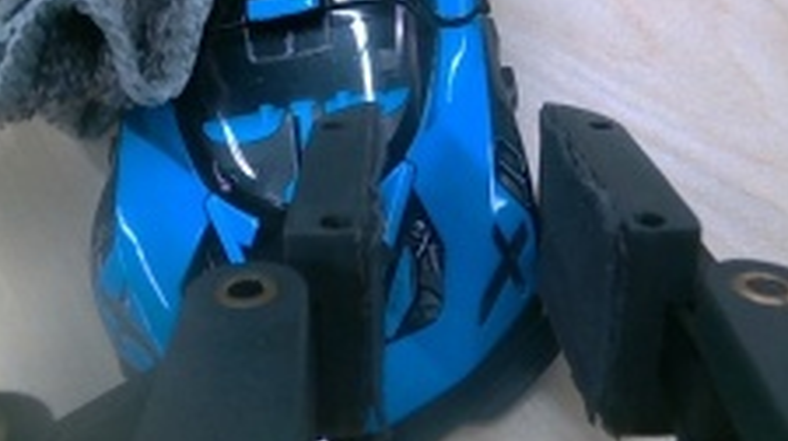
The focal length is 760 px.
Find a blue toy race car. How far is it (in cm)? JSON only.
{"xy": [351, 26], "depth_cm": 10.2}
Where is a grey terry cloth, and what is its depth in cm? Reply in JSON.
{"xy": [15, 26], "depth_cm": 11.0}
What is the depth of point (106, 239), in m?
0.096
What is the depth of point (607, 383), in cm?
7.5
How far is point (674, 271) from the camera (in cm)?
7.1
